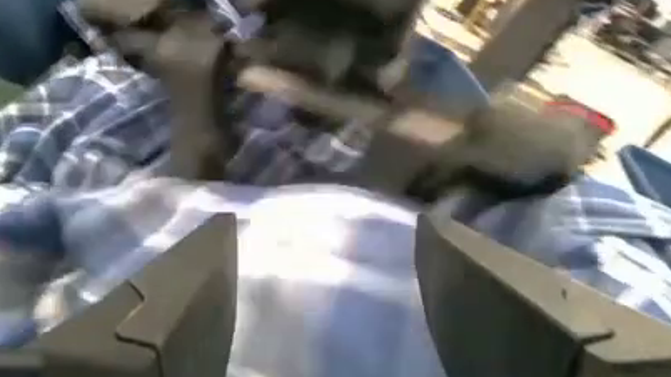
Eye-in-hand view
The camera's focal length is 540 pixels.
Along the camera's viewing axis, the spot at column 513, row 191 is 17.7 centimetres out.
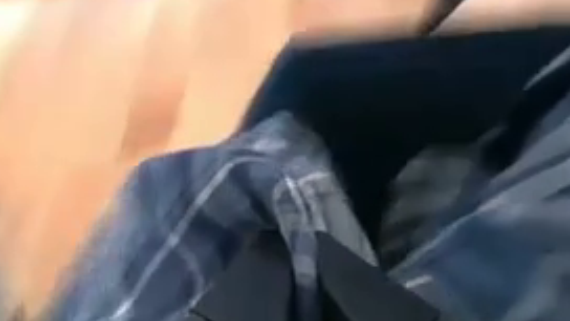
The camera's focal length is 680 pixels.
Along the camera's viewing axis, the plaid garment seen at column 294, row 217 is 10.2 centimetres out.
